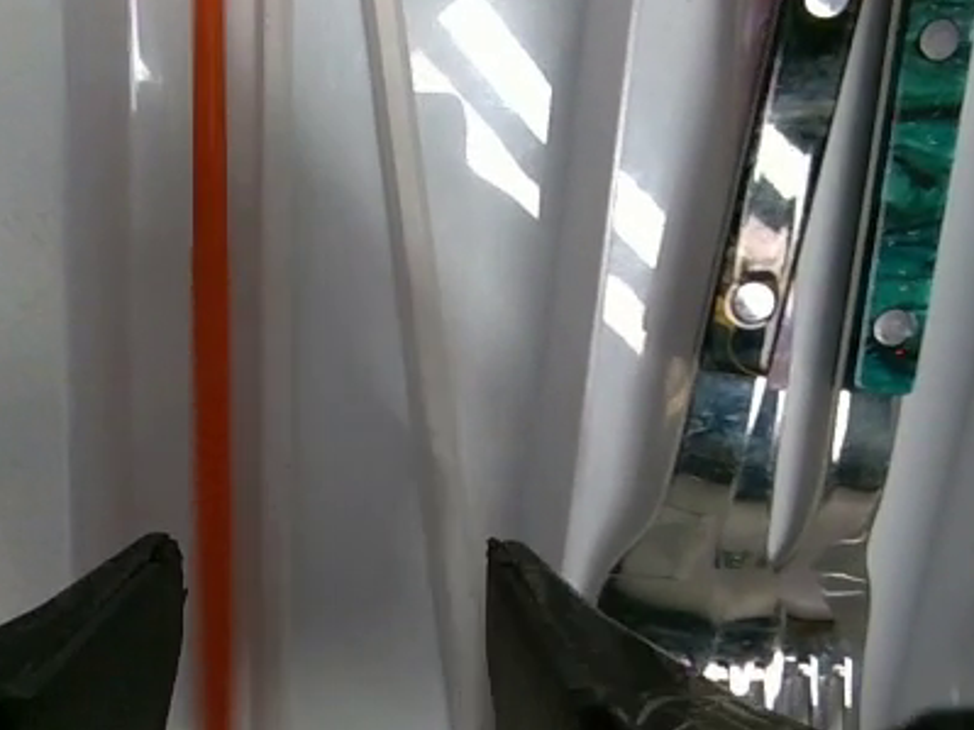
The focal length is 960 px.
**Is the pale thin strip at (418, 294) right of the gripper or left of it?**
Right

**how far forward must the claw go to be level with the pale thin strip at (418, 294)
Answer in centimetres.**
4.9 cm

